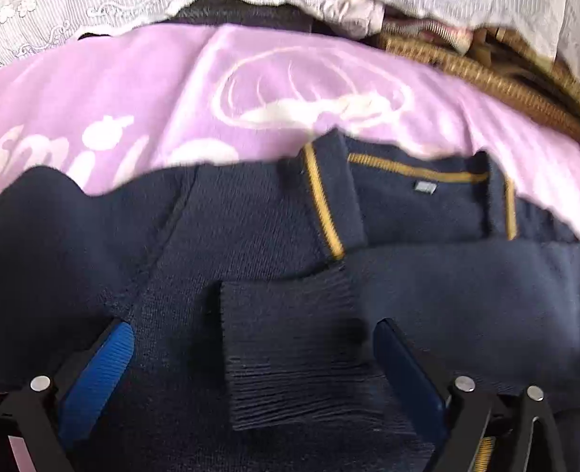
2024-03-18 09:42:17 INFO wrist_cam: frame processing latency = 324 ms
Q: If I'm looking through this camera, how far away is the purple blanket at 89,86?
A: roughly 196 millimetres
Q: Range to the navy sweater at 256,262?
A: roughly 129 millimetres
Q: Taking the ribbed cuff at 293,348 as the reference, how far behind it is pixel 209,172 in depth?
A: roughly 44 millimetres
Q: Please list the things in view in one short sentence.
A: The photo shows a navy garment with yellow trim, a printed pink-purple fabric, white lace, a brown woven-looking item and two gripper fingers with blue pads.
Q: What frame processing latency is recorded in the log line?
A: 324 ms
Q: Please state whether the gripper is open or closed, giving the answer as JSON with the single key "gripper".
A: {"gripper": "open"}
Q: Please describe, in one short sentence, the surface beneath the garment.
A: The garment is lying on a pink-purple fabric with a pale printed design.
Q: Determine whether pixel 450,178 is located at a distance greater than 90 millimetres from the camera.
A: yes
